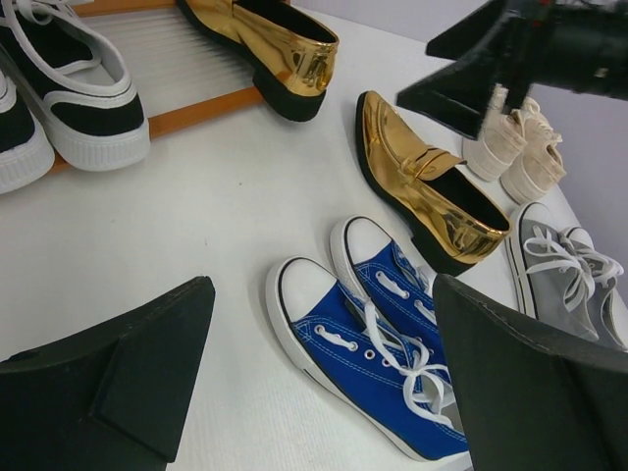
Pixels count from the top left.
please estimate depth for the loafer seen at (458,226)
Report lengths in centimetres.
46
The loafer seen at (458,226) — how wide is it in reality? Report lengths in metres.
0.10
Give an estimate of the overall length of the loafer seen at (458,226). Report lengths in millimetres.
275
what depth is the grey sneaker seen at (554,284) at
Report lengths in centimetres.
54
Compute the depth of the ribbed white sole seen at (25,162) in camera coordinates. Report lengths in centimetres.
27
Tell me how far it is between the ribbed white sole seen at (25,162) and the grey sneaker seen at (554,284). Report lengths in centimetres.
62
